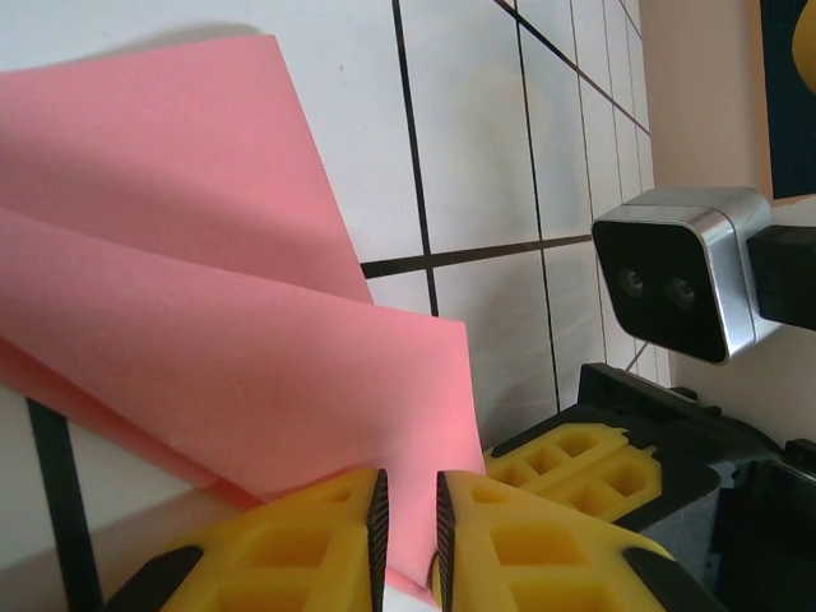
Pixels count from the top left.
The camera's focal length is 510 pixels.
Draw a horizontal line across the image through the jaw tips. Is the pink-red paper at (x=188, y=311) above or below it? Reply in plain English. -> In the image, the pink-red paper at (x=188, y=311) is above the jaw tips.
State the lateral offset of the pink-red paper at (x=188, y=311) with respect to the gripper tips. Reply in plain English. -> Just about 3.4 centimetres to the left.
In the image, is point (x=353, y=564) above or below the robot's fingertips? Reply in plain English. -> In the image, point (x=353, y=564) is below the robot's fingertips.
